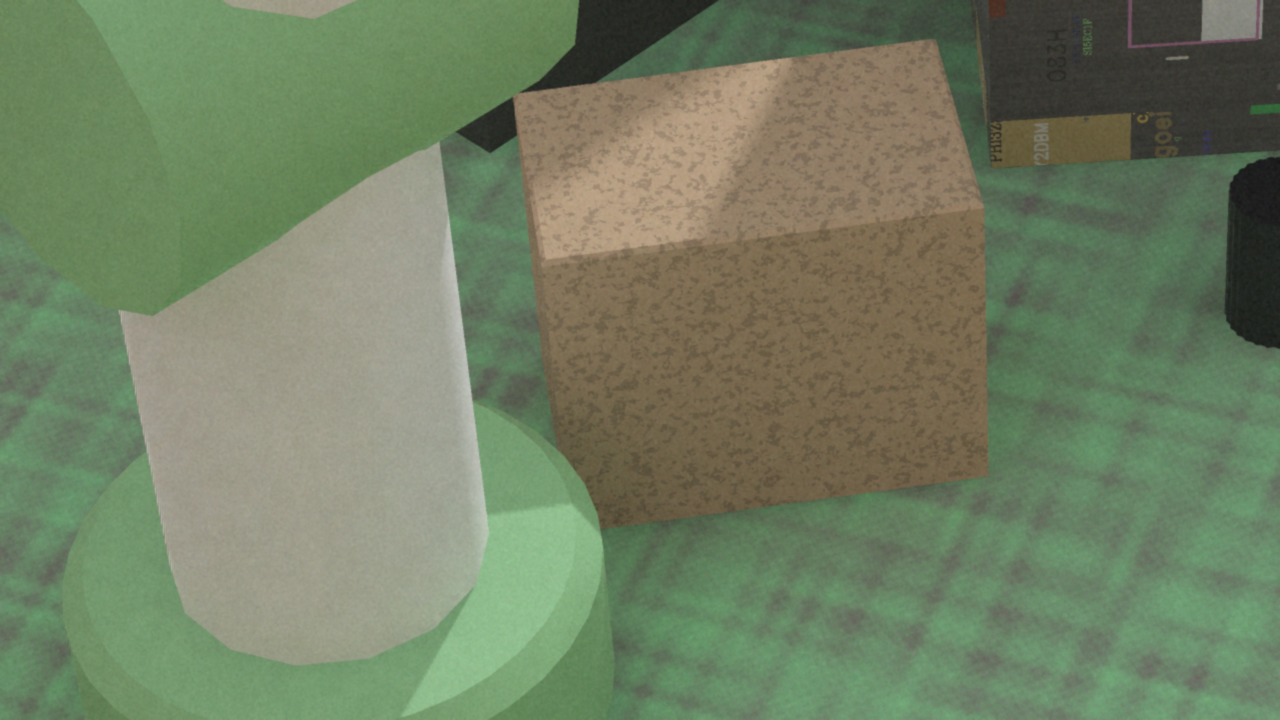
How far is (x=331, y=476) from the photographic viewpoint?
0.64 meters

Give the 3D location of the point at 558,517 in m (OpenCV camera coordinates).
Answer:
(-0.013, 0.025, 0.688)

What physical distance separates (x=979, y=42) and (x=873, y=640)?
0.15 metres

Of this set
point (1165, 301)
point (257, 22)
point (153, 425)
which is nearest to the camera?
point (257, 22)

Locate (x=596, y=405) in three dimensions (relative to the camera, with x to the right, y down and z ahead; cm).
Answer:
(-0.7, 0.8, 71.4)

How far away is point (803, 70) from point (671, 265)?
49 mm

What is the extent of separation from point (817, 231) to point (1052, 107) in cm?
10.7

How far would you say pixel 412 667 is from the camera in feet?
2.18

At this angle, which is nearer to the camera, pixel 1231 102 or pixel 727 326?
pixel 727 326

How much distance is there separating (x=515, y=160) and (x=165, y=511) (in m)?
0.17

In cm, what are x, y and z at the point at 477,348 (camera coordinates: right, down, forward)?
(-2.9, -0.2, 77.1)

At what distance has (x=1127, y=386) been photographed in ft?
2.47

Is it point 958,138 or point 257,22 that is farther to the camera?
point 958,138

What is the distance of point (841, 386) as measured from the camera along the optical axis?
2.357 feet

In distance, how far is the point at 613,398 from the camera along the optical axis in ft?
2.34

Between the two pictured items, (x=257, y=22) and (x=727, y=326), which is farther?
(x=727, y=326)

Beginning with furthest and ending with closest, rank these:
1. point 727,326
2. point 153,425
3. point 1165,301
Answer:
point 1165,301, point 727,326, point 153,425

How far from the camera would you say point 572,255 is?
693 mm

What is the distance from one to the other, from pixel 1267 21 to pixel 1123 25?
0.03 meters

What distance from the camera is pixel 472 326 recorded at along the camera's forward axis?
2.544 ft

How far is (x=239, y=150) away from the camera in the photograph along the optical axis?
57.7 centimetres

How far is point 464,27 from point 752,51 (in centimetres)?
23.7

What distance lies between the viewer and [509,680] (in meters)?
0.67
